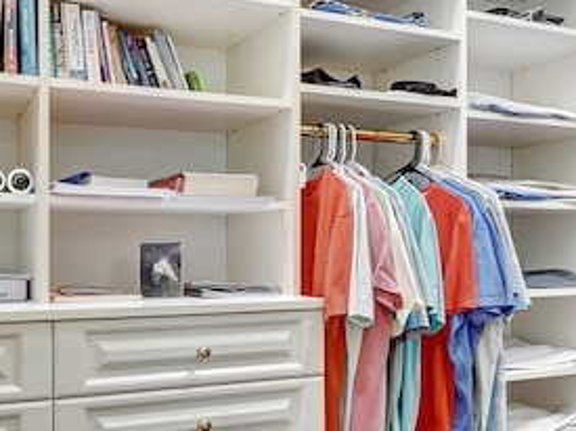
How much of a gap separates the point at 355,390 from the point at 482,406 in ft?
1.19

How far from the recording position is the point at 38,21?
4.76 ft

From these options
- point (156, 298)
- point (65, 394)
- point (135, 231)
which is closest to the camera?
point (65, 394)

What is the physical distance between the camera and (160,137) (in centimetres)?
195

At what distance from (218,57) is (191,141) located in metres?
0.28

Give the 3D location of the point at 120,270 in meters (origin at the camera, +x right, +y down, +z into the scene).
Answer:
(-0.48, 0.16, 1.86)

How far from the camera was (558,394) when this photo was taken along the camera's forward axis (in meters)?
2.42

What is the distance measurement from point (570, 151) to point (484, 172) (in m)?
0.29

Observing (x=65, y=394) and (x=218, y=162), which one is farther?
(x=218, y=162)

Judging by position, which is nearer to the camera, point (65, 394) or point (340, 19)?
point (65, 394)

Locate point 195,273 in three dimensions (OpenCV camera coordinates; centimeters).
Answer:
(-28, 18, 198)

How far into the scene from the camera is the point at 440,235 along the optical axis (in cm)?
183

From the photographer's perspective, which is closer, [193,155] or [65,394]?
[65,394]

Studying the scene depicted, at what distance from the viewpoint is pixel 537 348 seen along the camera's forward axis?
92.6 inches

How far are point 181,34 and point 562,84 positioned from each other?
1.36 metres

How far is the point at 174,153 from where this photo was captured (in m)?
1.98

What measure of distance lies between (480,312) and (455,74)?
691 millimetres

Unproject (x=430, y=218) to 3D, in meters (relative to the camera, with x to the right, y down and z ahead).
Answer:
(0.36, 0.01, 1.78)

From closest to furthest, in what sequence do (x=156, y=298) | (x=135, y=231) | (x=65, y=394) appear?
(x=65, y=394)
(x=156, y=298)
(x=135, y=231)

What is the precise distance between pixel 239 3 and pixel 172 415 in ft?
3.35

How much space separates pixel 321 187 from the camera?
1782 mm

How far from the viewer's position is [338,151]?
193cm

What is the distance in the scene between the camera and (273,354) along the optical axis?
1588 millimetres
